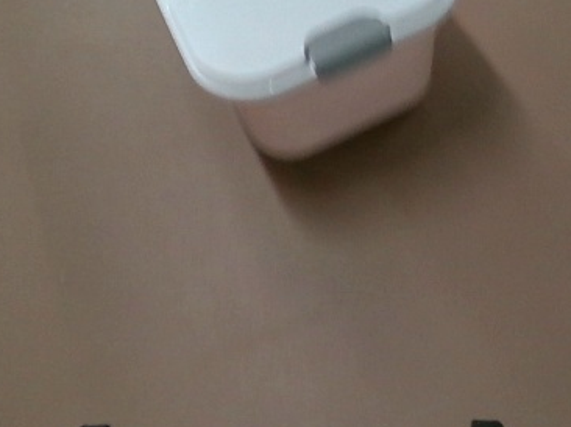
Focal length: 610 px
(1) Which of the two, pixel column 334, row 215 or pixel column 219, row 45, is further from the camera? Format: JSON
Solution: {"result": "pixel column 334, row 215"}
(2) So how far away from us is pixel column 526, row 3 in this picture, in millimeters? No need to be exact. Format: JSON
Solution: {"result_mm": 632}
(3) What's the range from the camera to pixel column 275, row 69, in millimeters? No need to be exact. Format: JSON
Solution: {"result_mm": 462}
